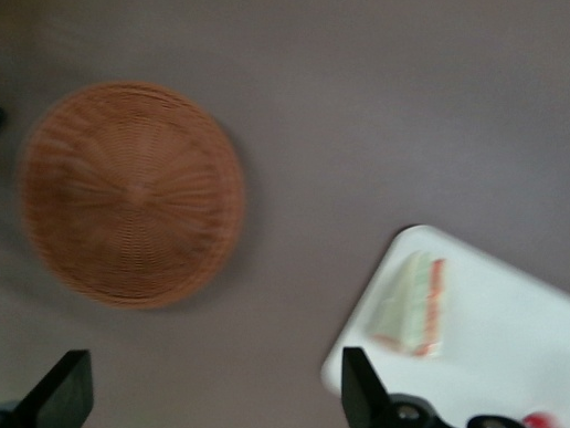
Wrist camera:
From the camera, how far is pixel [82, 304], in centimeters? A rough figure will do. around 62 cm
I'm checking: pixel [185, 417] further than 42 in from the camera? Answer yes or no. no
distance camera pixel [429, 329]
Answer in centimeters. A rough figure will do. around 60 cm
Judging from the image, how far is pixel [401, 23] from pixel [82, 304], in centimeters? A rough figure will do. around 59 cm
